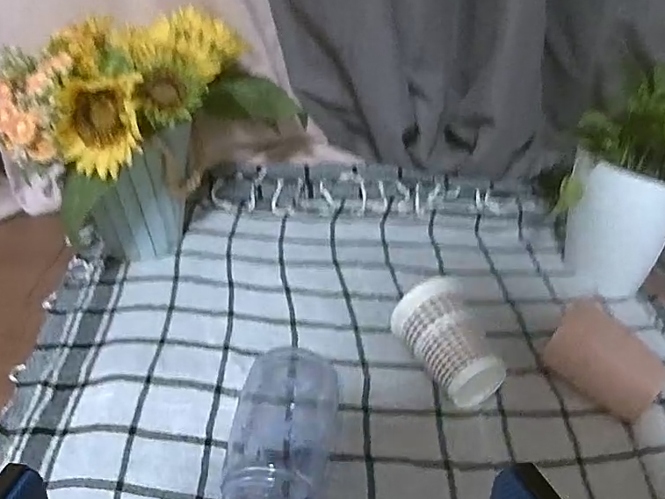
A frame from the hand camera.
Depth reading at the sunflower pot near [140, 220]? Tell me briefly. Estimated at 571 mm.
Depth reading at the patterned paper cup near [433, 322]? Tell me briefly. Estimated at 419 mm.
Depth reading at the white plant pot near [624, 215]? Tell me briefly. Estimated at 466 mm.
open gripper how much for the patterned paper cup near [433, 322]? Tell me briefly. I'd estimate 55 mm.
Before I go further, how long is the patterned paper cup near [433, 322]? Tell me briefly. Probably 108 mm.
